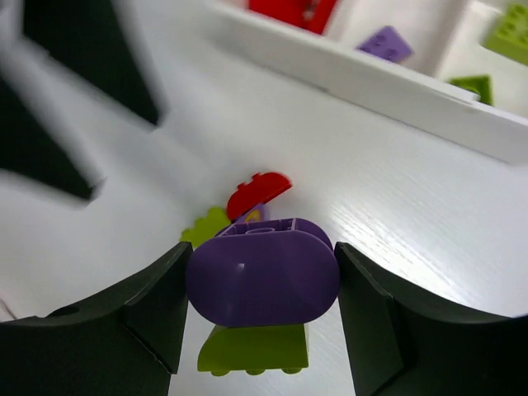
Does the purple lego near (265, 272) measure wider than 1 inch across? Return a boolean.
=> True
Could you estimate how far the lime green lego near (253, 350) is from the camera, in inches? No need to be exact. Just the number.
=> 5
